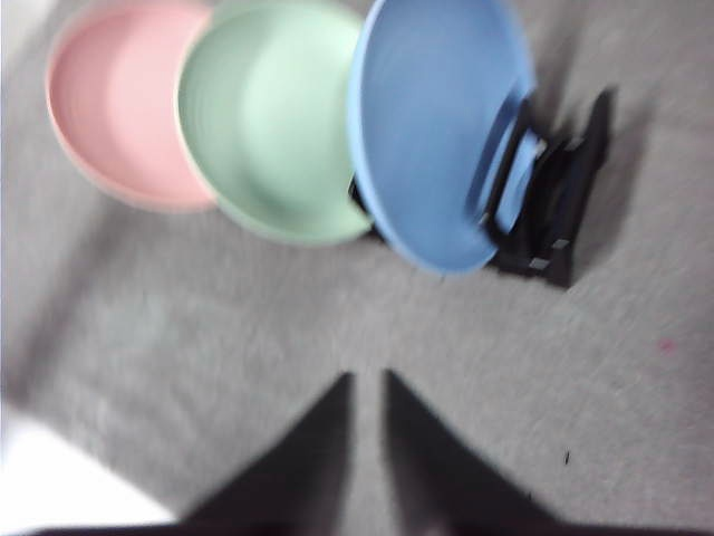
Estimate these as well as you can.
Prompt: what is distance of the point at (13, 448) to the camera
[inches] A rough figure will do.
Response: Looks like 19 inches.

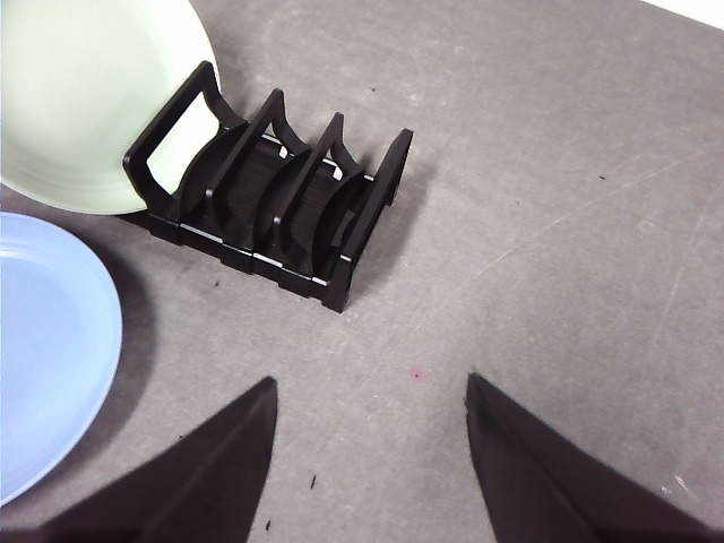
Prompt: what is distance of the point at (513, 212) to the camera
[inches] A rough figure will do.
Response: Looks like 17 inches.

